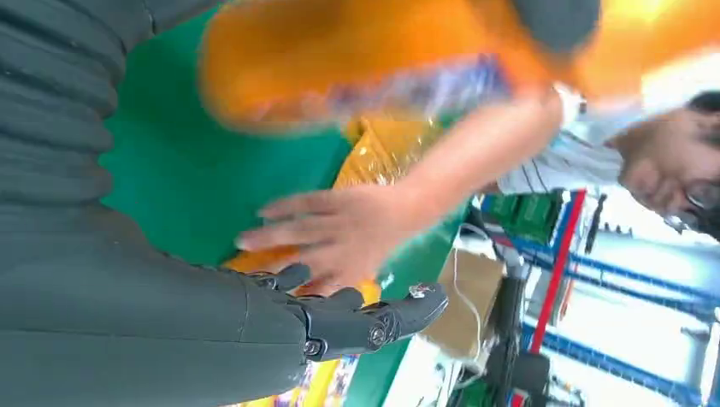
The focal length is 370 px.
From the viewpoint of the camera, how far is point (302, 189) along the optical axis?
401mm

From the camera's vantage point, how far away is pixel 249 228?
35.2 cm

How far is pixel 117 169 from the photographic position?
245mm

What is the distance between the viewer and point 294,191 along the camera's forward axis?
39.2 centimetres

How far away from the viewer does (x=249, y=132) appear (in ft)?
1.072

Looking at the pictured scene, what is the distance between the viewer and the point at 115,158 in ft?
0.797

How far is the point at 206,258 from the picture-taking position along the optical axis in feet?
1.049

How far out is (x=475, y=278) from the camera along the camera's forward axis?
0.799 m

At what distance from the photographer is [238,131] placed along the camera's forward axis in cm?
31.7
